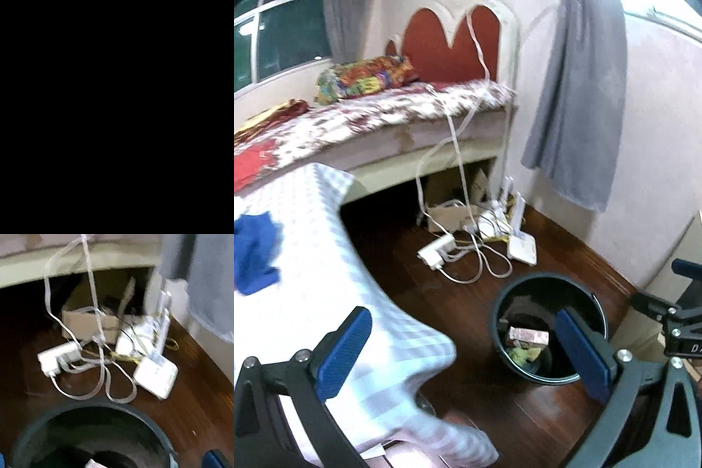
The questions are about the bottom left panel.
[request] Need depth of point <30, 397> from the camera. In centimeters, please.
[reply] 66.6 cm
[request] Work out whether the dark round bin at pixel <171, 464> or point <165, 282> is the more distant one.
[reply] point <165, 282>
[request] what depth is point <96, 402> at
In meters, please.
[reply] 0.385 m
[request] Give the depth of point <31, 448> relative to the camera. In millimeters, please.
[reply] 336 mm
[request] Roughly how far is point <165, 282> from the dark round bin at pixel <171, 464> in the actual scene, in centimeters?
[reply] 72.7 cm
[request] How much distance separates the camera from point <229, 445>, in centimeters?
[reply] 58.5 cm
